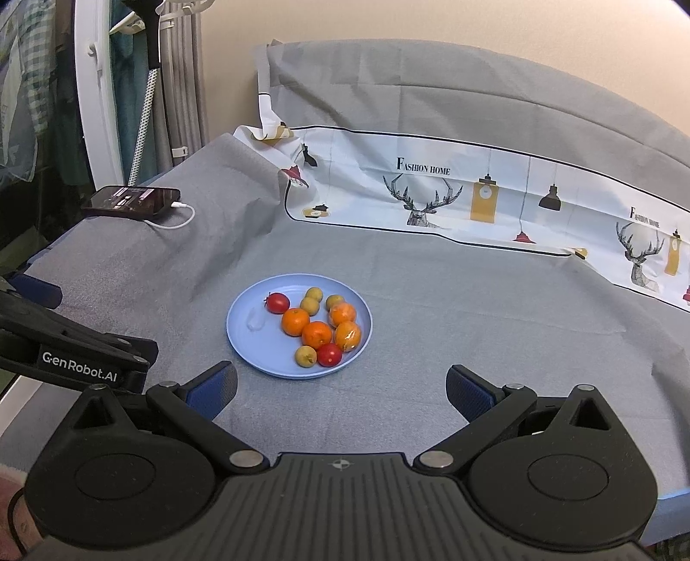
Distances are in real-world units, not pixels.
<question>Tell me how far it is between point (564, 122) and point (563, 373). A rough figure will do. Reply in plain English.</question>
<answer>The real-world distance between point (564, 122) and point (563, 373) is approximately 55cm.</answer>
<question>Of point (511, 128) and point (394, 418), which sits deeper in the scene? Reply in plain English.</question>
<answer>Looking at point (511, 128) and point (394, 418), the one further back is point (511, 128).</answer>
<question>Which has the lower depth value, point (382, 401) or point (399, 163)? Reply in plain English.</question>
<answer>Out of point (382, 401) and point (399, 163), closest to the camera is point (382, 401).</answer>
<question>How far is point (399, 163) from point (382, 401)? A rough figure will do. Reply in plain English.</question>
<answer>From point (399, 163) to point (382, 401) it is 54cm.</answer>
<question>How far does the camera sit from point (564, 122)? A rough figure will do. Reply in plain English.</question>
<answer>Point (564, 122) is at a depth of 53cm.</answer>
<question>Work out how far point (392, 316) is from point (511, 128). A rough figure will do. Reply in plain English.</question>
<answer>The distance from point (392, 316) to point (511, 128) is 51cm.</answer>
<question>Please report the distance between the lens and point (392, 316). A rough figure will do. Reply in plain English.</question>
<answer>The depth of point (392, 316) is 48cm.</answer>
<question>Range to point (563, 373)? A rough figure will do. Reply in plain English.</question>
<answer>As far as I can tell, point (563, 373) is 38cm from the camera.</answer>
